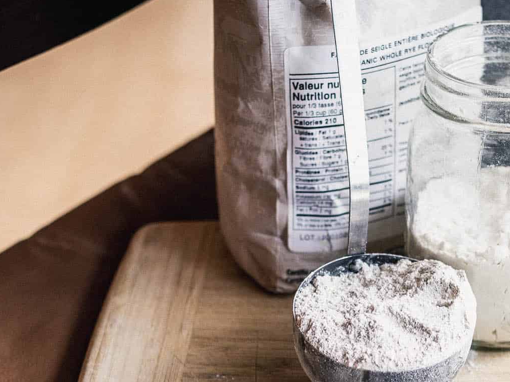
camera range to the spot at pixel (364,273): 0.636 m
the spot at pixel (364,273) to the glass mason jar at pixel (506,172) straight line: 0.074 m
the jar rim at pixel (506,91) distance from viewpoint: 0.607 m
measured depth of the nutrition facts label at pixel (328,136): 0.649 m
the nutrition facts label at pixel (328,136) → the jar rim at pixel (506,91) length: 0.085 m
